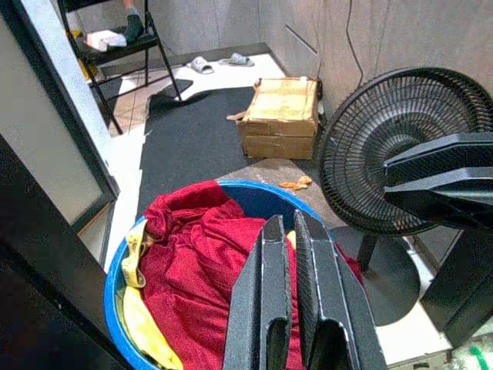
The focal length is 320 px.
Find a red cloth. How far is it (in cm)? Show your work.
Position in the image: (202, 231)
Edges: (168, 341), (215, 182)
Apparent span = sqrt((215 - 168)^2 + (341 - 182)^2) = 166 px
Actual span: about 23.8 cm
Depth = focal length * actual span / apparent span = 320 * 23.8 / 166 = 45.9 cm
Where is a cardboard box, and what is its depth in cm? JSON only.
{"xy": [278, 125], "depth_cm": 127.1}
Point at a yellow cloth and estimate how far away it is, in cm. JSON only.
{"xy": [146, 335], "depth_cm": 37.6}
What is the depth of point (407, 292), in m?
0.884
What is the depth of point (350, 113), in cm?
56.8
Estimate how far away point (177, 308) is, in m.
0.407
